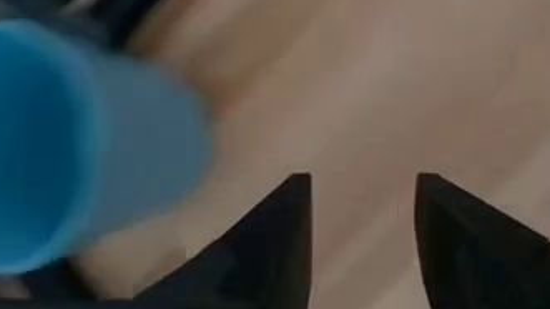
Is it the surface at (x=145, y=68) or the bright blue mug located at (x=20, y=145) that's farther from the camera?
surface at (x=145, y=68)

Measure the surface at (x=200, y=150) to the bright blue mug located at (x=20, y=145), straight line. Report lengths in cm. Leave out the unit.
7.4

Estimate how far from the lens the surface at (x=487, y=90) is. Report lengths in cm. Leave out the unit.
21.3

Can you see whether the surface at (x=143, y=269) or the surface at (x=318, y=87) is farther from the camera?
surface at (x=143, y=269)

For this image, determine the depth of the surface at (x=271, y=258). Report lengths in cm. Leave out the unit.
7.2

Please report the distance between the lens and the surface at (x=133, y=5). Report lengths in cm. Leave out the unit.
25.3

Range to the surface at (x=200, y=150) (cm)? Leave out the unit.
25.4

